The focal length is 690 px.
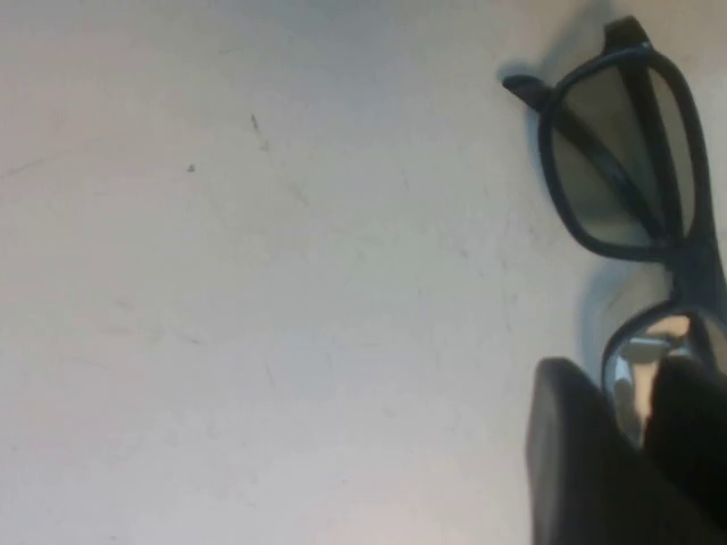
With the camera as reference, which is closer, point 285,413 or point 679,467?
point 679,467

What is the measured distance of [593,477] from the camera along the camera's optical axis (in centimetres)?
10.6

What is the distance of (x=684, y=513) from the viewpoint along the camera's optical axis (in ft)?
0.243

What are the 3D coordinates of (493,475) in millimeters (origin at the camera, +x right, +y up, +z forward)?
(49, -70, 257)

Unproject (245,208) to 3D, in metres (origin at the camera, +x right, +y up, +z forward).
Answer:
(-0.039, 0.027, 0.233)

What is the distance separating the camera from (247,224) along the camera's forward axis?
23.4cm

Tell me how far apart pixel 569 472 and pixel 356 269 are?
0.133 metres

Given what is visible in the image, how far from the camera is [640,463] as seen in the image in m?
0.085

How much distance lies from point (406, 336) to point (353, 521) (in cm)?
7.1

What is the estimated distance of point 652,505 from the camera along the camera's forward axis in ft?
0.249

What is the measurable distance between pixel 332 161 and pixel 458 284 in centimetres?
6.2

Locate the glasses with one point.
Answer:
(613, 159)

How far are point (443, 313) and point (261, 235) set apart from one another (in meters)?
0.070

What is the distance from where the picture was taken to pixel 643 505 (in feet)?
0.252

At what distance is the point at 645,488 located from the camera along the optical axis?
7.9 cm

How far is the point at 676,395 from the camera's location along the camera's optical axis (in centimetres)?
10.5
